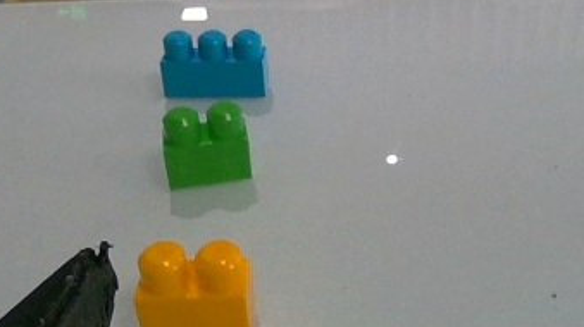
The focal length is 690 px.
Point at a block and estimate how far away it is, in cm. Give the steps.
Position in the image: (192, 302)
Edges: (136, 291), (252, 291)
Apparent size = 252 − 136 = 116 px
Actual size ≈ 6.4 cm
Depth = focal length × actual size / apparent size = 690 × 6.4 / 116 = 38.1 cm
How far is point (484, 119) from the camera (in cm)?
60.2
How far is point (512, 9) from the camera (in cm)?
81.4
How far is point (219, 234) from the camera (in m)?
0.483
